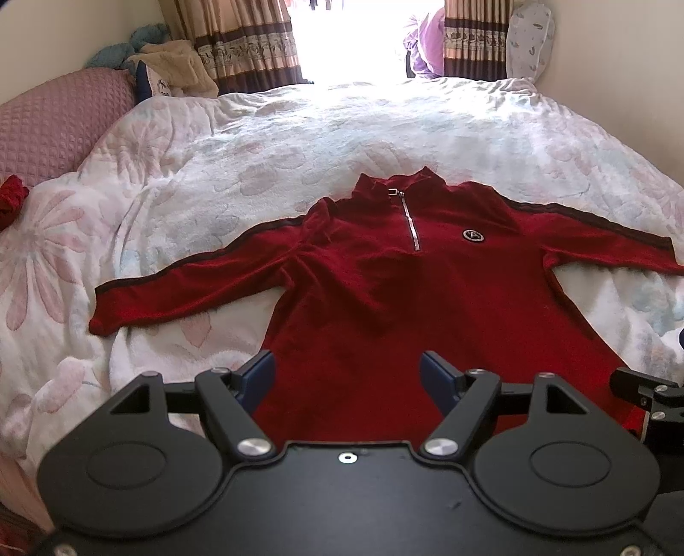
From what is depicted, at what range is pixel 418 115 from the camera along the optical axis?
0.872 metres

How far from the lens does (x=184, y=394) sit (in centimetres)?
8.6

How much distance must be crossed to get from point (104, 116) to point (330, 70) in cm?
166.1

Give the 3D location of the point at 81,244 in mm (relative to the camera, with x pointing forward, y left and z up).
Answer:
(463, 518, 68)

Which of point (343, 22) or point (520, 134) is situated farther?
point (343, 22)

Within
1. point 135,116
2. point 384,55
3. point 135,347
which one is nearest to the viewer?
point 135,347

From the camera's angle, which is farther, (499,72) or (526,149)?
(499,72)

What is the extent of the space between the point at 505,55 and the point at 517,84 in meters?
0.751

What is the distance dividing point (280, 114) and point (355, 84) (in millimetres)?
479

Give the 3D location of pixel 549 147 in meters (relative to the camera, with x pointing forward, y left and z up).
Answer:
(0.681, -0.545, 0.355)

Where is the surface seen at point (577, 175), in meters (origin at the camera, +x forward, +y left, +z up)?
(0.578, -0.542, 0.245)

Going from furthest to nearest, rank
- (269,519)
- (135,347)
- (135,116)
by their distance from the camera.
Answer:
1. (135,116)
2. (135,347)
3. (269,519)

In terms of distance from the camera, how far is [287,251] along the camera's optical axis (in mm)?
457

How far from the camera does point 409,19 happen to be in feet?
6.230

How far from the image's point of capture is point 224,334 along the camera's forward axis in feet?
1.236

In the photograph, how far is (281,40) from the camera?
56.29 inches

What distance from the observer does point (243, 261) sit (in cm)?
45.7

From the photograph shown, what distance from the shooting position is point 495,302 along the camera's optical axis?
14.02 inches

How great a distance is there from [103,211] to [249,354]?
20.95 inches

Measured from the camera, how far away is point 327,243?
47.7 centimetres

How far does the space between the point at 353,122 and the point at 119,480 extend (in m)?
0.940

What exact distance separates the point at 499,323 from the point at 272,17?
1912mm

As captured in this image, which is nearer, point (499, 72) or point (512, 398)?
point (512, 398)
